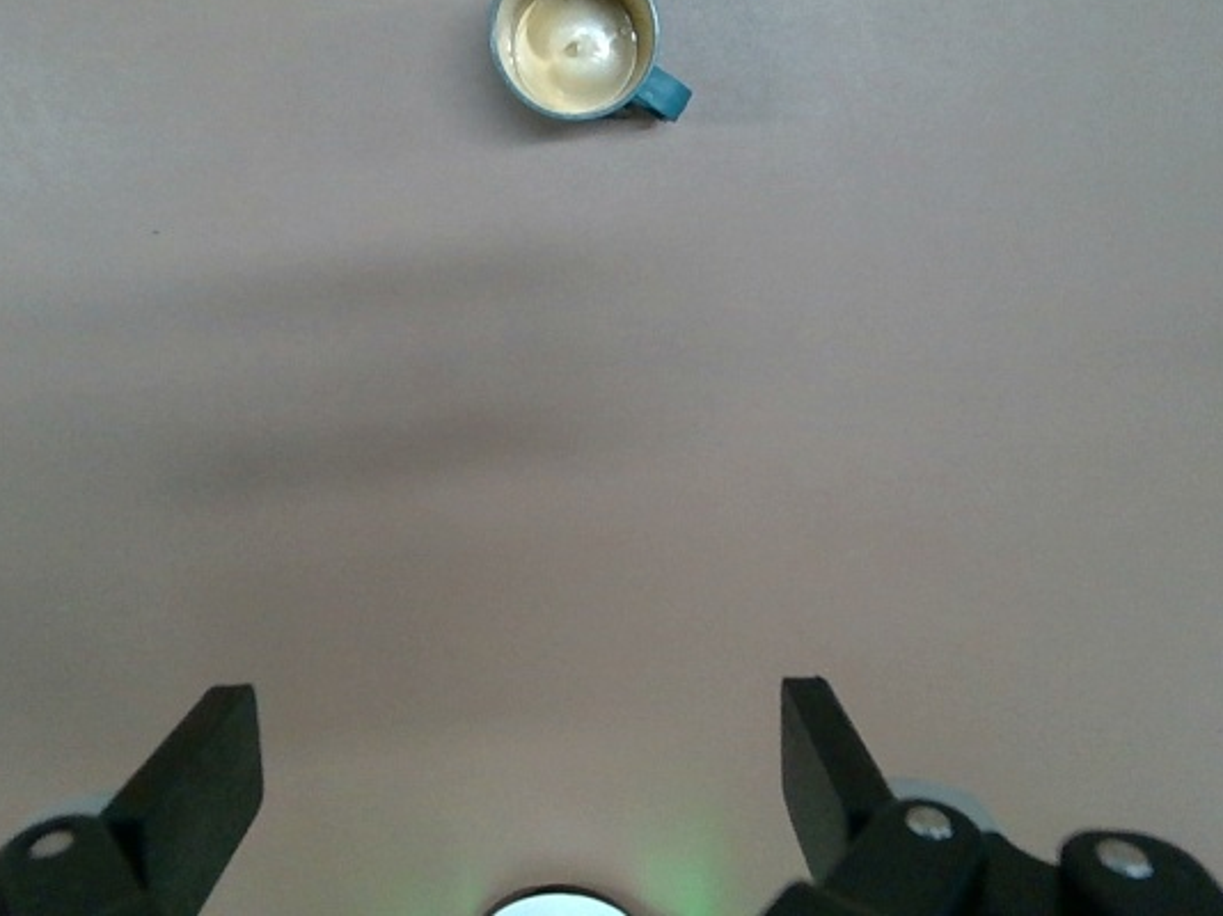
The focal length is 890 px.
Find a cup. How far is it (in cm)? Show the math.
Pixel: (573, 17)
Edges: (491, 30), (658, 30)
Span in pixels = 658 - 491 = 167 px
Physical span ≈ 9.0 cm
Distance = focal length × physical span / span in pixels = 890 × 9.0 / 167 = 48.0 cm
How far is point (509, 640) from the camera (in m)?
0.62
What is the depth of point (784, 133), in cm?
52.7
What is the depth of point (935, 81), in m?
0.52
